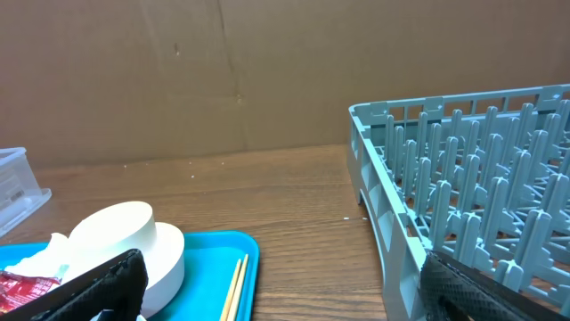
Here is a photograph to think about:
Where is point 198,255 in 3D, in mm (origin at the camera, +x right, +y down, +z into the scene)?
(-108, 123, 368)

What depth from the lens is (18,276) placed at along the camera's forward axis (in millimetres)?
322

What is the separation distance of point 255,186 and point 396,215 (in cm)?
31.2

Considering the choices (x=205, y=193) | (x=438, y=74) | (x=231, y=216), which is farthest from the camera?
(x=438, y=74)

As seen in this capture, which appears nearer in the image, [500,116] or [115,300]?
[115,300]

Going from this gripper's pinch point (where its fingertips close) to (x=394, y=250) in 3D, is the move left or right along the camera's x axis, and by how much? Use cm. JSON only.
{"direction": "right", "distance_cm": 9.5}

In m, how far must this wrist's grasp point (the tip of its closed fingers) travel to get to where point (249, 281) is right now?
0.235

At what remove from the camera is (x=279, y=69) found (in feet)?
1.867

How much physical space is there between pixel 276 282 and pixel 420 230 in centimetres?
18.0

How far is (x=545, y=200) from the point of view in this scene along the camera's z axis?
0.922 ft

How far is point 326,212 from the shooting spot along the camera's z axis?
1.390 ft

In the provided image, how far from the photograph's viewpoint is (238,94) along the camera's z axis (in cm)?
59.5

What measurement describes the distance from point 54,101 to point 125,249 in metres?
0.530

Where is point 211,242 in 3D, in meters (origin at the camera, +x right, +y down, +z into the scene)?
(-0.093, 0.108, 0.377)

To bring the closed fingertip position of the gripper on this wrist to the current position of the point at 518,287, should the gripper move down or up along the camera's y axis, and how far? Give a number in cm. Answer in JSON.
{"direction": "down", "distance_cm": 5.0}

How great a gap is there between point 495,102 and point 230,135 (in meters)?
0.520

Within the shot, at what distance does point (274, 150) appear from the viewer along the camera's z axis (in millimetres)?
642

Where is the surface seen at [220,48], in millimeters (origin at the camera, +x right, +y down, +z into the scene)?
(-119, -213, 555)

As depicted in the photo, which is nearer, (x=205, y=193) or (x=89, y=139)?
(x=205, y=193)

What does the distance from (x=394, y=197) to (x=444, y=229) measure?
9.3 centimetres

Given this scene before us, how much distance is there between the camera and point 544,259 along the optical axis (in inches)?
10.62

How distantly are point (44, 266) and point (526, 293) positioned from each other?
517 mm

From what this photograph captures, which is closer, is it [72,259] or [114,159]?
[72,259]

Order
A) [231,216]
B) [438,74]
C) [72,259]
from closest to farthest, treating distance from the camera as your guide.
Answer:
[72,259] < [231,216] < [438,74]

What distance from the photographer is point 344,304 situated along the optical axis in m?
0.287

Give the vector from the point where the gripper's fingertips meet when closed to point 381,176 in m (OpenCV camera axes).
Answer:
(0.099, -0.017, 0.192)

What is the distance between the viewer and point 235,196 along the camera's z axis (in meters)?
0.493
